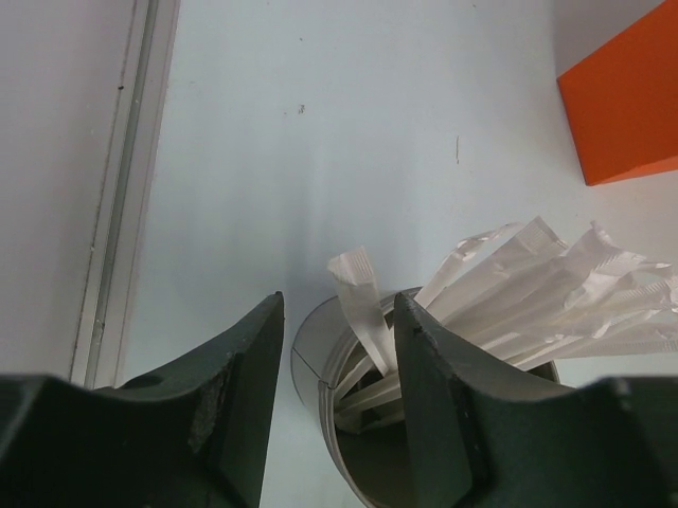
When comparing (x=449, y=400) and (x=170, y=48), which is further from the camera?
(x=170, y=48)

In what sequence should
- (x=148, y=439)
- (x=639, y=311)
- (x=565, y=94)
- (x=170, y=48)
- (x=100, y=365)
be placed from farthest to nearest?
(x=565, y=94)
(x=170, y=48)
(x=100, y=365)
(x=639, y=311)
(x=148, y=439)

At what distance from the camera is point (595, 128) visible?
0.365 m

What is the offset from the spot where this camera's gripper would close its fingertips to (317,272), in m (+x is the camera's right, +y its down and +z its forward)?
(-0.018, -0.006, 0.168)

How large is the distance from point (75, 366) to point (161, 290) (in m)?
0.076

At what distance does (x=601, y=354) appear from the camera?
146 millimetres

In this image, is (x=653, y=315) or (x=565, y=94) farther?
(x=565, y=94)

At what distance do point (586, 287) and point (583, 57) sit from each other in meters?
0.380

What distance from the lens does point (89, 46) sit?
304mm

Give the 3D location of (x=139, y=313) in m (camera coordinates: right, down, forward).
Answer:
(-0.143, 0.040, 0.289)

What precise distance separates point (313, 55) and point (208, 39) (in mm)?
83

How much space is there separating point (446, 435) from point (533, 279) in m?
0.083

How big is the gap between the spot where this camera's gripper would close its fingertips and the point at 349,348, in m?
0.027

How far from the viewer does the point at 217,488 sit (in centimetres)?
7.4

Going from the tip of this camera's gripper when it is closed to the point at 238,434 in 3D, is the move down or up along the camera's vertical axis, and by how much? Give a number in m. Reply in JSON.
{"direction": "down", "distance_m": 0.019}

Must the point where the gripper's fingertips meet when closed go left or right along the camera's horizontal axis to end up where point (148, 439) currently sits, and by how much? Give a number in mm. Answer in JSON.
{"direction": "left", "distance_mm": 22}

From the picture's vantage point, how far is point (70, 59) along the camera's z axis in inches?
11.76

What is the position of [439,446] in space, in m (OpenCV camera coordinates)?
(0.020, 0.039, 0.084)

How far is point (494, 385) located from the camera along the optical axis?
0.236 feet

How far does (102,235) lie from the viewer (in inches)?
12.19

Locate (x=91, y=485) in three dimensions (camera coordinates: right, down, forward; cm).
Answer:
(-2.6, 2.4, 4.2)

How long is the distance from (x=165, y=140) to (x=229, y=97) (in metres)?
0.059

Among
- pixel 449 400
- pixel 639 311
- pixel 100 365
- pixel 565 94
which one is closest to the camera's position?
pixel 449 400

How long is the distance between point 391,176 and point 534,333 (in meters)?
0.217

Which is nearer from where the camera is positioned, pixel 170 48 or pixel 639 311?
pixel 639 311

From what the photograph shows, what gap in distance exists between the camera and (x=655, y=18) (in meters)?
0.305

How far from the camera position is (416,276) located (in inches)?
13.19
